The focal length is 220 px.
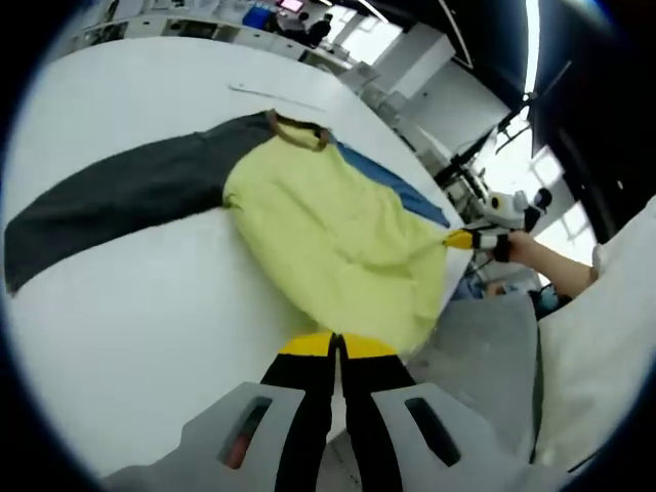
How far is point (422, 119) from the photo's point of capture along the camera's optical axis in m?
4.025

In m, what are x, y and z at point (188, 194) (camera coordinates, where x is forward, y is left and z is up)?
(0.177, 0.149, 0.047)

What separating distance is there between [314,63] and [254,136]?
322.8 cm

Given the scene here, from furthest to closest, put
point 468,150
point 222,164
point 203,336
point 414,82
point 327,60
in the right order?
point 414,82 > point 327,60 > point 468,150 > point 222,164 > point 203,336

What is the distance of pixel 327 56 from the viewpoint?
2.173 metres

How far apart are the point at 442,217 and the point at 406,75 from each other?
13.269 ft

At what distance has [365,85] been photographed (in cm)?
208.3

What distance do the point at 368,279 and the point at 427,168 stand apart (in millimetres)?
2213

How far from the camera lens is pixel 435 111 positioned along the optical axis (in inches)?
149.32

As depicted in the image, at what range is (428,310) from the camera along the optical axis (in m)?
0.279

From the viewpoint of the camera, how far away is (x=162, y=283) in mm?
130

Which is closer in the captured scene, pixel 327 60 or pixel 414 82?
pixel 327 60

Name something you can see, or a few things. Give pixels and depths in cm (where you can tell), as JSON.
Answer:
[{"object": "white table", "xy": [134, 329]}, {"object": "garment", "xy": [328, 231], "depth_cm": 26.2}]

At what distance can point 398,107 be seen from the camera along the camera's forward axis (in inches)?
126.65

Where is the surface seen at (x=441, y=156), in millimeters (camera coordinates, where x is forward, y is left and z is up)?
(1929, -1073, 868)

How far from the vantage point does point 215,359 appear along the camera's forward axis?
12.8cm

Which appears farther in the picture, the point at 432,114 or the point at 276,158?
the point at 432,114

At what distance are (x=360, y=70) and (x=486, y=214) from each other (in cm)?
249.3
